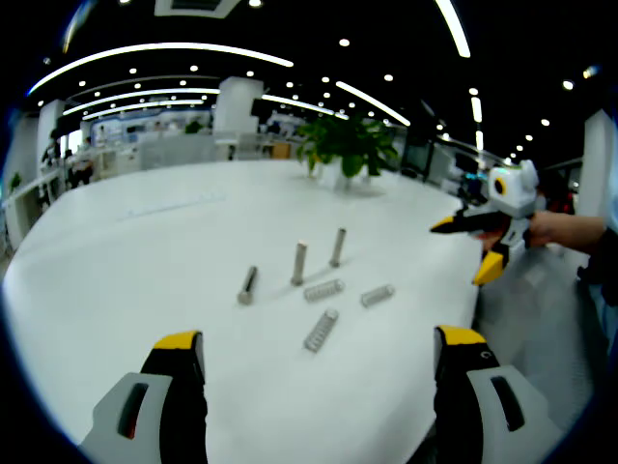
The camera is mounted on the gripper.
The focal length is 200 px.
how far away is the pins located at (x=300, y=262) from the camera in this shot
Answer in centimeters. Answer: About 23.7 cm
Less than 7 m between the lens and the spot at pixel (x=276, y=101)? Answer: Yes
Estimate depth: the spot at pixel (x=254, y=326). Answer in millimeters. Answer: About 184 mm
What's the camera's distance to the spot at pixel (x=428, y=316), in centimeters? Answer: About 22.6 cm
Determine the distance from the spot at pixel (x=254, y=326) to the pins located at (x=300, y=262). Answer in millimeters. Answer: About 91 mm
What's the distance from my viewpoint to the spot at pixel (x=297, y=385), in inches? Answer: About 5.4 in
